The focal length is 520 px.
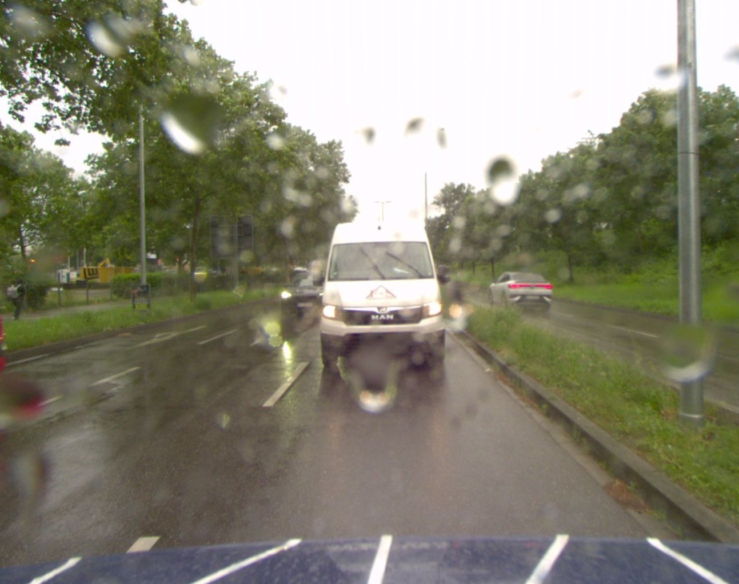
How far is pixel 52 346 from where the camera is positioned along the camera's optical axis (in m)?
12.2

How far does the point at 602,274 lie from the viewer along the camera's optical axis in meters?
38.9

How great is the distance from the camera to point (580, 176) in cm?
3804

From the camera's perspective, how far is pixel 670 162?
21345 mm

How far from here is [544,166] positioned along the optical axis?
38.7 m

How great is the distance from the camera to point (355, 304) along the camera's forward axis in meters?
8.01

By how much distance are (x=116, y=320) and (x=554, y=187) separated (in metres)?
29.9

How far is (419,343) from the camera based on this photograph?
25.3 ft

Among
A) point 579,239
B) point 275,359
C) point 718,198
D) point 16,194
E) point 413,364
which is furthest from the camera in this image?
point 579,239

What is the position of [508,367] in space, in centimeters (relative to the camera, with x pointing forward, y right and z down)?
(736, 199, 106)

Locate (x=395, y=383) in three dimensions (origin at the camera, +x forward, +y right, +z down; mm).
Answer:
(7756, 399, 1348)

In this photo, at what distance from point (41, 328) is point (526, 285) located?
15.3 meters

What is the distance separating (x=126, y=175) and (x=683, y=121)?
22.7 m

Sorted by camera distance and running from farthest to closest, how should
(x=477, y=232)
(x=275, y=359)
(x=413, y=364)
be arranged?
(x=477, y=232) → (x=275, y=359) → (x=413, y=364)

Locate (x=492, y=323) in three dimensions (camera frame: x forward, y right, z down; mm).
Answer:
(10379, 2491, 614)

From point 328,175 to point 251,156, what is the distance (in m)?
23.1

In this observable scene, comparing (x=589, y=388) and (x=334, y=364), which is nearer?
(x=589, y=388)

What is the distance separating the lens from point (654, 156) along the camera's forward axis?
22428 millimetres

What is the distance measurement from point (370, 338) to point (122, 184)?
1887 centimetres

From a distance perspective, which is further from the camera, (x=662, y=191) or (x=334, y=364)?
(x=662, y=191)

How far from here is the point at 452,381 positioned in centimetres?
771

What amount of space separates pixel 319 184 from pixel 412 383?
136ft

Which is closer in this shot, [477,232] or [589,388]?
[589,388]
